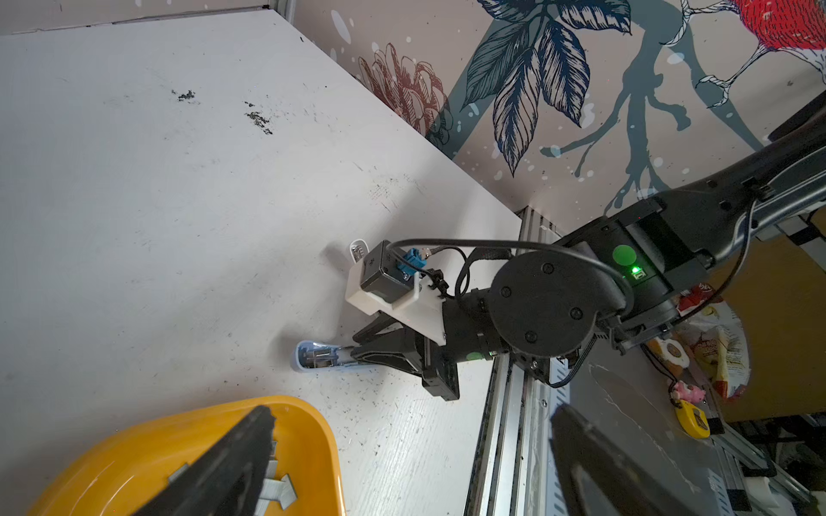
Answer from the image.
If the image were mistakenly rotated a full 360 degrees, which side of centre would the staples at pixel (276,487) land on, right or left?
left
Plotting raw top-origin pixel (x, y) centers on a standard y-up chart, which point sits nearer the chart's bottom, the light-blue stapler at pixel (313,355) or the staples at pixel (276,487)?
the light-blue stapler
A caption banner slides in from one edge of the photo. From which edge, bottom or top, must it come to cover the light-blue stapler at pixel (313,355) before the staples at pixel (276,487)?
top
